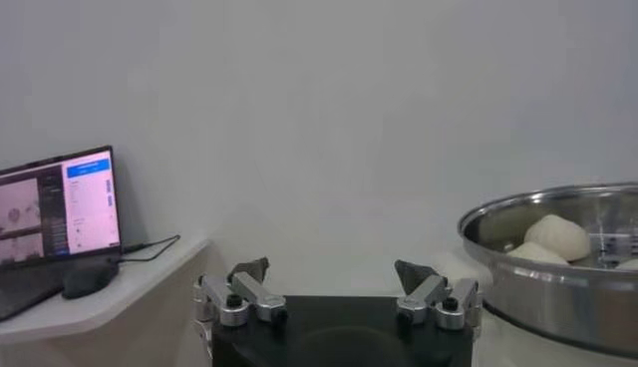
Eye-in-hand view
### camera to the spot at column 369, row 132 distance pls
Around 68.7 cm.

### Looking at this photo, is the spot at column 618, row 264 or the spot at column 265, row 236 farther from where the picture was taken?
The spot at column 265, row 236.

### Depth to the spot at column 446, row 239, please.
Around 69.5 cm.

### Checking: how far is the spot at column 272, row 102 from my camera right now?
Around 70.8 cm.

### Report the point-to-point distance between the spot at column 369, row 132 and the spot at column 265, row 236.
Around 32.9 cm.

### Depth to the spot at column 34, row 196, please.
Around 77.5 cm.

### From where this photo was taken, how far away is the spot at column 66, row 317?
Around 45.4 cm.

### Taking depth into account, what's the distance between the spot at column 446, row 239 and the spot at column 66, row 317?
Around 67.1 cm.

